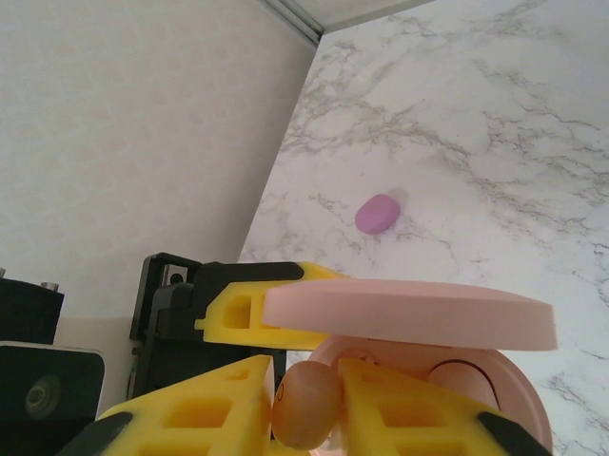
> which is closer to the gripper's fingertips, the pink charging case located at [496, 389] or the purple earbud located at [377, 213]? give the object's name.
pink charging case
> When the peach earbud located at [304, 408] is moved to the pink charging case located at [496, 389], does it go right or left in the photo?
right
> What vertical direction in the picture is the peach earbud located at [304, 408] from the purple earbud located at [377, 213], up or down?
down
> Relative to the peach earbud located at [304, 408], is the purple earbud located at [377, 213] farther from or closer to the camera?
farther
